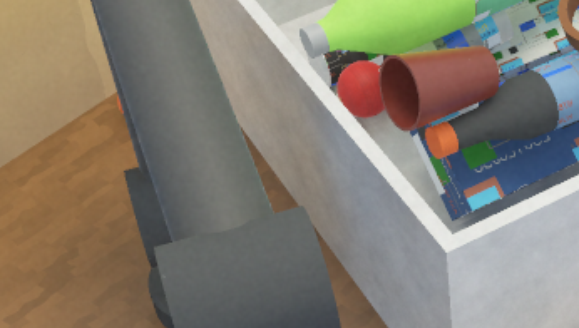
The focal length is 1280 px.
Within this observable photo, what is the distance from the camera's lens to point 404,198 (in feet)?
3.230

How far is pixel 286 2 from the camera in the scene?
1502 mm

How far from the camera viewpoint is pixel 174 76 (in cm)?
88.7

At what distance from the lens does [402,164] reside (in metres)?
1.322

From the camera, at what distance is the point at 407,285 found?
106.4cm
